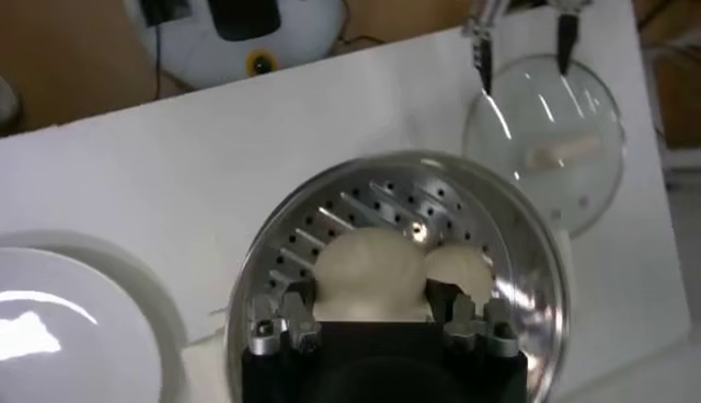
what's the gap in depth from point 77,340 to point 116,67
56 cm
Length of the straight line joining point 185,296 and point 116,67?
85 cm
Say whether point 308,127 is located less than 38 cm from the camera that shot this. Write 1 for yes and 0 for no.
0
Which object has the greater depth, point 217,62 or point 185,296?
Point 217,62
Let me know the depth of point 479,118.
53 cm
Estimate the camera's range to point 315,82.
49 cm
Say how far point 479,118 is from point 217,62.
69 cm
